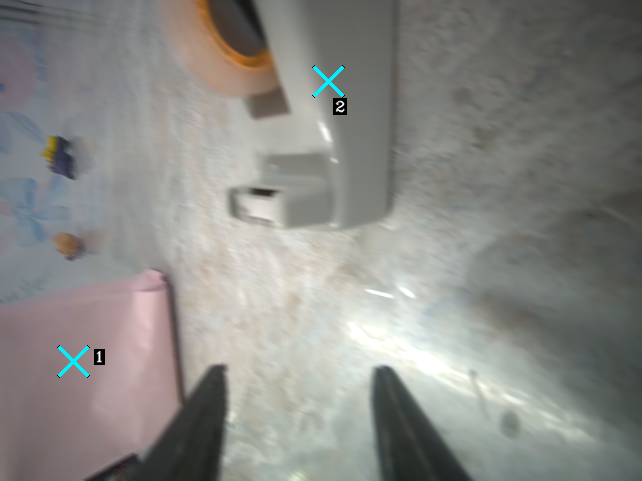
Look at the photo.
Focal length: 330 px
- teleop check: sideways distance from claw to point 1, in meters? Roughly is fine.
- Left 0.18 m
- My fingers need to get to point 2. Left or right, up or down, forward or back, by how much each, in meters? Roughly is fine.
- Right 0.01 m, up 0.07 m and forward 0.04 m
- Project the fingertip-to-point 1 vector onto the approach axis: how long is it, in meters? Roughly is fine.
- 0.12 m
